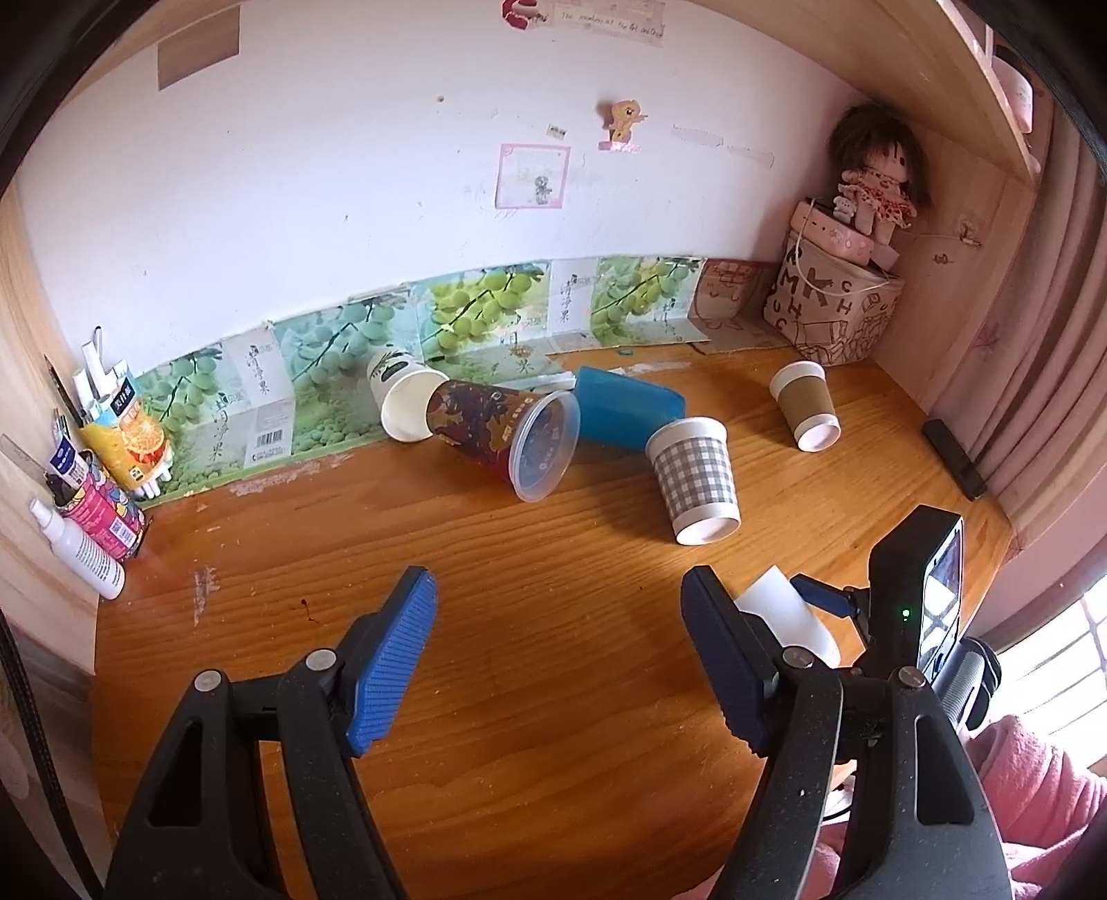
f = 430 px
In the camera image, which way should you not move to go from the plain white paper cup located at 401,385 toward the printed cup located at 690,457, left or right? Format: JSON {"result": "left"}
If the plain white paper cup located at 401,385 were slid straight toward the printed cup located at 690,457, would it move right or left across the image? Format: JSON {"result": "right"}
